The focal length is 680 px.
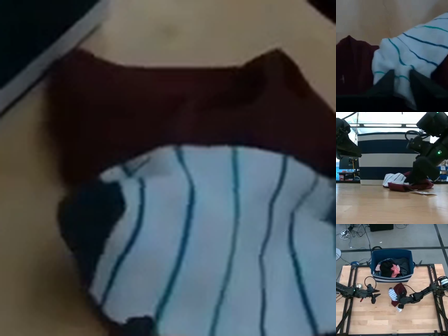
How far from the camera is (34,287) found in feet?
0.83

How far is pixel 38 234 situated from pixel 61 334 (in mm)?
50

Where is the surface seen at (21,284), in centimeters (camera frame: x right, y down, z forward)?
(-5.5, 4.4, 25.4)

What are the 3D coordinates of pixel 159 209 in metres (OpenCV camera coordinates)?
(-0.003, 0.016, 0.258)

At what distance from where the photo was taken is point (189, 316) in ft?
0.80

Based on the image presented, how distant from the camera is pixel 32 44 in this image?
1.032 feet

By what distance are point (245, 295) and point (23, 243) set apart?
9.0 cm

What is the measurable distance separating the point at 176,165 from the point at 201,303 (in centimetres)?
6.2

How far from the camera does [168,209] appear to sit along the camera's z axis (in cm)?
25.9

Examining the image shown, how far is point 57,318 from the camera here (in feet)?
0.80

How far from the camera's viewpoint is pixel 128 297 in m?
0.24

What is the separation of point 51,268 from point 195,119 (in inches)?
4.33

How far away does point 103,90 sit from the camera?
0.34 meters

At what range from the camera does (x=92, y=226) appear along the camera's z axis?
0.822 feet

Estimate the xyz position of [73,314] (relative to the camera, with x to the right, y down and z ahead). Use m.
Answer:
(-0.034, 0.054, 0.247)

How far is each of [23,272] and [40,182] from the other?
5.2 centimetres

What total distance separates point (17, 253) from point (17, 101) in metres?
0.10

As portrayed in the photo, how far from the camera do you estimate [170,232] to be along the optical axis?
25.3cm
